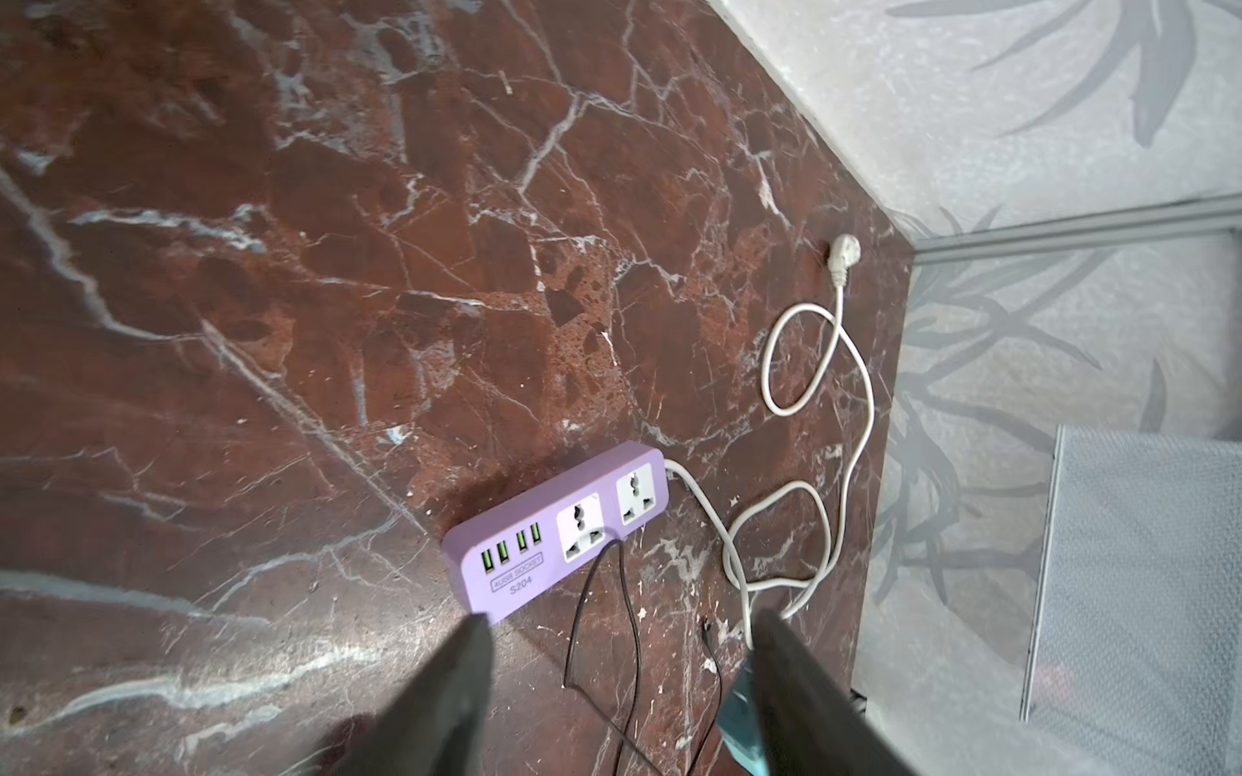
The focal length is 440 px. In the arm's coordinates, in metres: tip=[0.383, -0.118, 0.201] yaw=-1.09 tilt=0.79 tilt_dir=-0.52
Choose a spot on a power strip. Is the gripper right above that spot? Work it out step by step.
Power strip: pixel (537, 537)
Where the gripper would land: (619, 631)
Offset right in the picture ≈ 0.071 m (measured in the arm's xy plane; from this camera angle, the point appears left of the landing spot)
Offset up in the picture ≈ -0.048 m (measured in the arm's xy plane; from this camera angle, the point appears above the landing spot)
Picture right, in the arm's axes = (cos(yaw), sin(yaw)) = (cos(-1.09), sin(-1.09)) = (0.462, -0.887)
Picture up, in the arm's axes = (-sin(yaw), cos(yaw)) = (0.887, 0.462)
Move = offset right × picture right + offset up × picture up = 0.071 × (0.462, -0.887) + (-0.048) × (0.887, 0.462) = (-0.010, -0.085) m
New position = tip + move = (0.383, -0.118) + (-0.010, -0.085) = (0.373, -0.203) m
Distance to move = √((-0.010)² + (-0.085)²) = 0.086 m
Lined up (within 0.02 m)? 0.086 ≥ 0.02, so no
